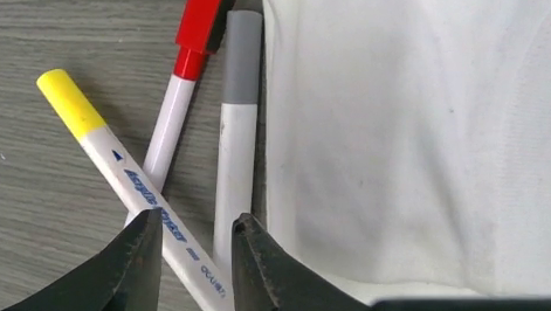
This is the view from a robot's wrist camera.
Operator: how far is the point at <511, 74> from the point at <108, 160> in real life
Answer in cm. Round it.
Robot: Looks like 13 cm.
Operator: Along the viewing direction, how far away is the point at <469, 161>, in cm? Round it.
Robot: Close to 14 cm.
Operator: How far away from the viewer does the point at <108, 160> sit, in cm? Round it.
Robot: 18 cm.
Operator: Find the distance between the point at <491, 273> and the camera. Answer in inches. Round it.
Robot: The point at <491, 273> sits about 6 in away.
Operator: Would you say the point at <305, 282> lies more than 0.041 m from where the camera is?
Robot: Yes.
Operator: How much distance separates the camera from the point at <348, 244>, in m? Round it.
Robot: Around 0.15 m.
